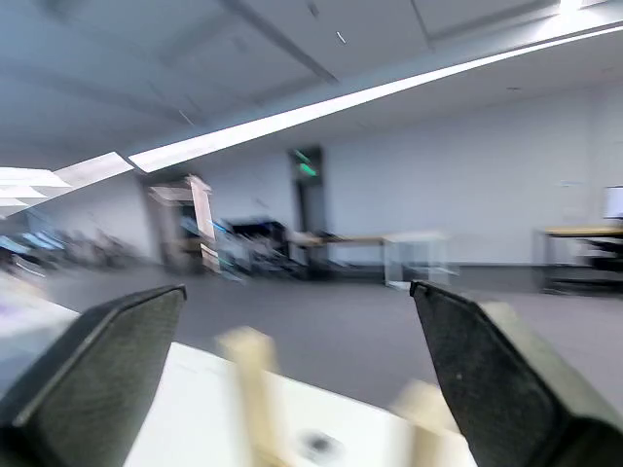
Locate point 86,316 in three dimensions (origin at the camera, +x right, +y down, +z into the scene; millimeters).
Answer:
(-54, 15, 72)

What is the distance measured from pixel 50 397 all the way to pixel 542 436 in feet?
0.287

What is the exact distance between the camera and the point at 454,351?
0.247 ft

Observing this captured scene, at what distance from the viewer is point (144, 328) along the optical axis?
76 mm

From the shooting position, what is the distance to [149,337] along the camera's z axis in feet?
0.258

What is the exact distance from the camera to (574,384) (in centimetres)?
5.0

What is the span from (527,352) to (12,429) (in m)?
0.093

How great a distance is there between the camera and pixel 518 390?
55 millimetres

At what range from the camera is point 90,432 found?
0.061m

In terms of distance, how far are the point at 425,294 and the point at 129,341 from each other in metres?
0.083

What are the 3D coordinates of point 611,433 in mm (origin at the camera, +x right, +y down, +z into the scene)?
(46, 27, 43)

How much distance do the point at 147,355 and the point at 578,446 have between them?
9.1cm

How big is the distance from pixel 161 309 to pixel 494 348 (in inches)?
3.31

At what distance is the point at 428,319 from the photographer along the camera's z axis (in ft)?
0.297

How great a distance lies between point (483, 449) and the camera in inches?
2.51

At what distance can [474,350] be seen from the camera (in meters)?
0.067

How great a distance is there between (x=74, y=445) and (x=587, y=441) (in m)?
0.091

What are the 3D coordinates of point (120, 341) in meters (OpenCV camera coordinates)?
(-0.043, 0.020, 0.068)
